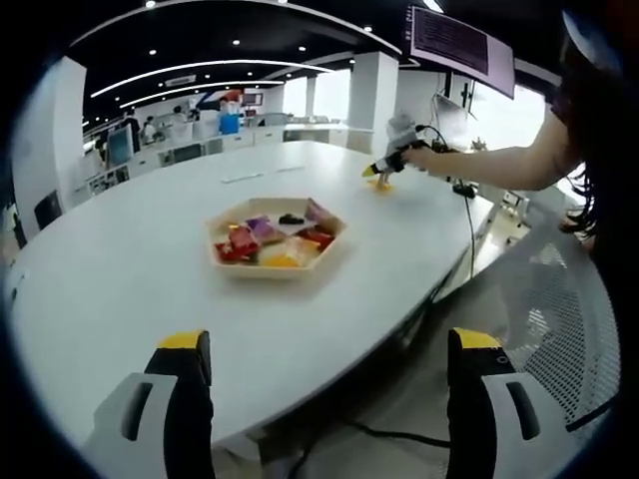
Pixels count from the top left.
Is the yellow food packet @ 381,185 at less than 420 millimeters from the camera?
Nope.

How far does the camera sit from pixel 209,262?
That's 10.6 inches.

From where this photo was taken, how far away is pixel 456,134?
It's 32.9 inches away.

